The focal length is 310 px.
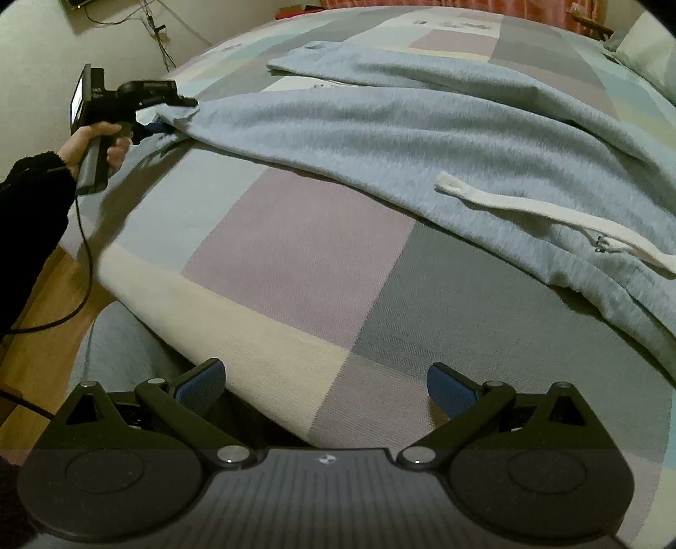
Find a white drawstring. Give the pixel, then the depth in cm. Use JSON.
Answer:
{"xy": [547, 210], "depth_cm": 18.3}

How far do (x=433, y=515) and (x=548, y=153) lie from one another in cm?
30.4

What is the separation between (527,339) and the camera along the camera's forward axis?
6.38 inches

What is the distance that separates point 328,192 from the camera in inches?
10.60

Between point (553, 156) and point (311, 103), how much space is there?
269 mm

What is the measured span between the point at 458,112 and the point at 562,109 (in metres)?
0.127

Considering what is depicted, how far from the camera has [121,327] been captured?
26.3 centimetres

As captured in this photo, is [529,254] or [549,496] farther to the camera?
[529,254]

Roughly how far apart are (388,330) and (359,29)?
876mm

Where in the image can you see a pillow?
(647, 51)

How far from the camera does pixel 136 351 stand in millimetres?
255

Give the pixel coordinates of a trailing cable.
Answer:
(90,264)

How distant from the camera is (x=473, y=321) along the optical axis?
17.8 centimetres

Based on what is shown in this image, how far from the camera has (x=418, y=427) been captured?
15.6cm

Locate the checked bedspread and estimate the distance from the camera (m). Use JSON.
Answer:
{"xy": [296, 254], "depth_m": 0.239}

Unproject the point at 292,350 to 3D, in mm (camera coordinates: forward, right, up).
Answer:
(199, -22, -38)

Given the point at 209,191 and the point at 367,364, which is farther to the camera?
the point at 209,191

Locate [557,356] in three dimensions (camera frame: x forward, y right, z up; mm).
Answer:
(151, 140, -39)

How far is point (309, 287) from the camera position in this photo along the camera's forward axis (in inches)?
8.65

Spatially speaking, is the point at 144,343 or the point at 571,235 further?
the point at 144,343

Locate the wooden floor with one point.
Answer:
(47, 317)

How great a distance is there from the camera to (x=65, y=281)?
1302mm
